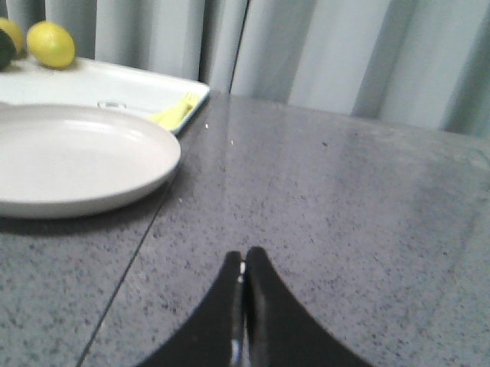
To center on the plate at <75, 160>, the arm must translate left.
Looking through the camera, the plate at <75, 160> is about 13.6 inches away.
